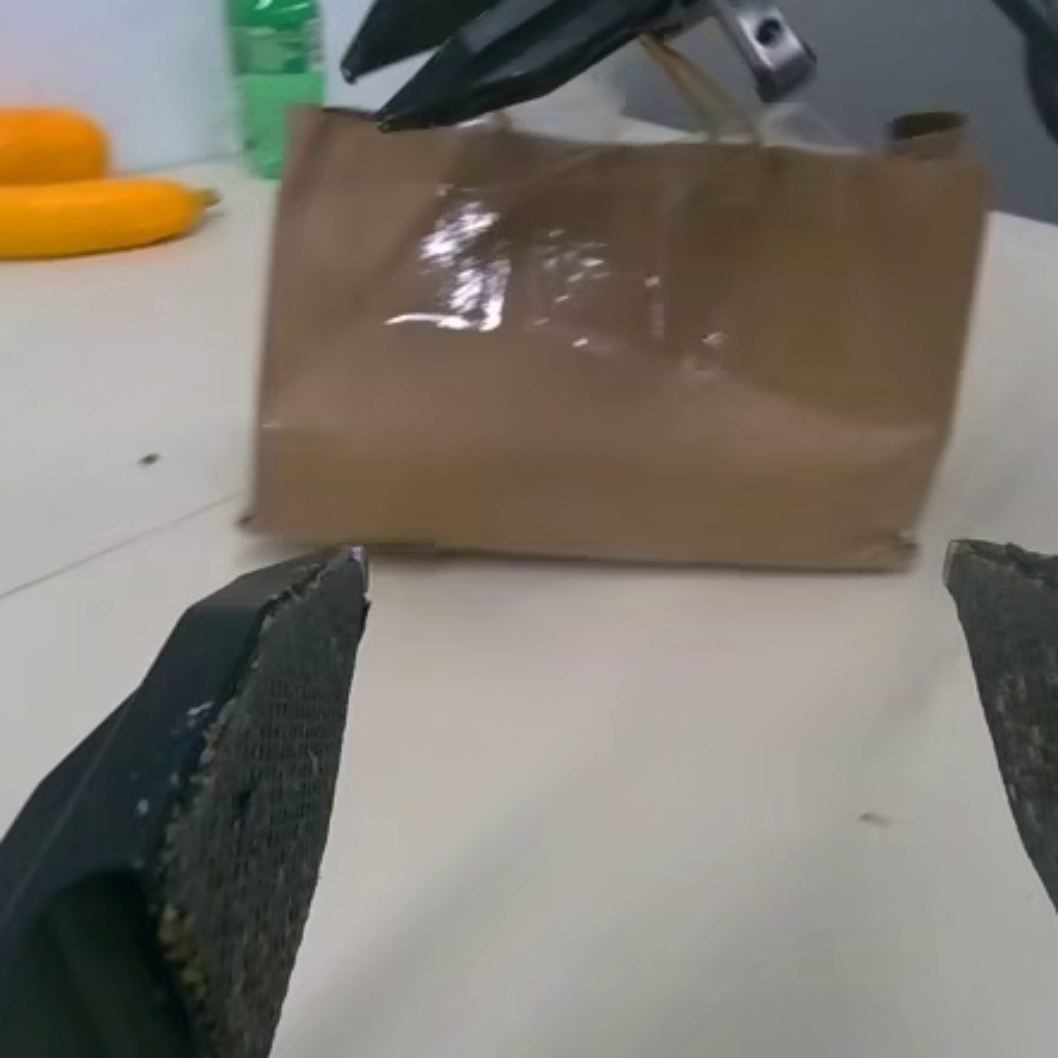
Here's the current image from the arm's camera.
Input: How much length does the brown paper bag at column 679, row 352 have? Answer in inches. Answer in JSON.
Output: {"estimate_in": 7.7}
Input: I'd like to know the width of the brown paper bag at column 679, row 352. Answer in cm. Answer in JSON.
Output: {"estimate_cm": 11.9}
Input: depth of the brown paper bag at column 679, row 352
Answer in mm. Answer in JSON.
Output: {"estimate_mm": 270}
